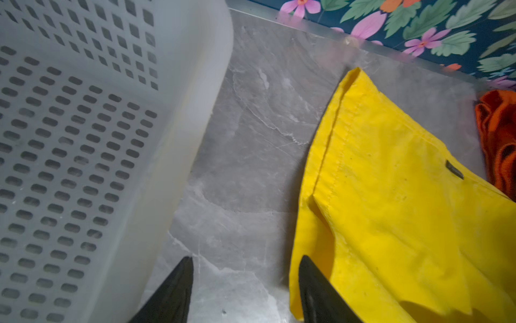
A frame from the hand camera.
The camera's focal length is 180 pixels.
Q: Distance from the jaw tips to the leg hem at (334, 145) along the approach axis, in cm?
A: 15.5 cm
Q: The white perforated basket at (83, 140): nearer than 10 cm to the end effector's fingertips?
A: no
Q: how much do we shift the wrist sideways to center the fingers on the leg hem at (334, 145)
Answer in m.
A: 0.115 m to the right
